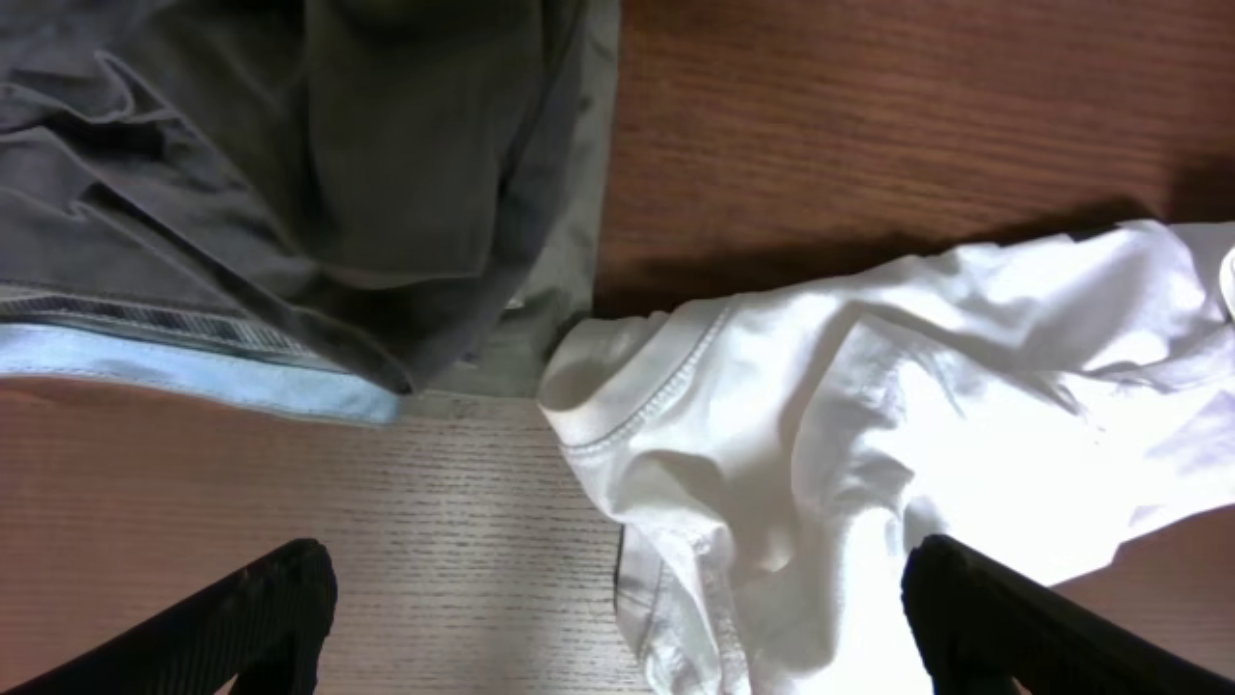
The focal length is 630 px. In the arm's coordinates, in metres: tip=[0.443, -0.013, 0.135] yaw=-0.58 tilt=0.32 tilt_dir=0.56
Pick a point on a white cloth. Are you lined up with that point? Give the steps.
White cloth: at (975, 394)
Spot straight below the gripper: (574, 398)
Offset right in the image: about 0.131 m
Offset up in the image: about 0.000 m
Image right, in the arm's axes = (cos(yaw), sin(yaw)) = (cos(-0.58), sin(-0.58)) = (0.836, -0.548)
Image up, in the arm's axes = (-sin(yaw), cos(yaw)) = (0.548, 0.836)
Move = offset right * image right + offset up * image up = 0.131 * (0.836, -0.548) + 0.000 * (0.548, 0.836) = (0.110, -0.072) m
Target = tip + move = (0.443, -0.013) + (0.110, -0.072) = (0.553, -0.085) m
Distance to move = sqrt(0.110^2 + (-0.072)^2) = 0.131 m
Lined up (within 0.02 m)? 0.131 >= 0.02, so no
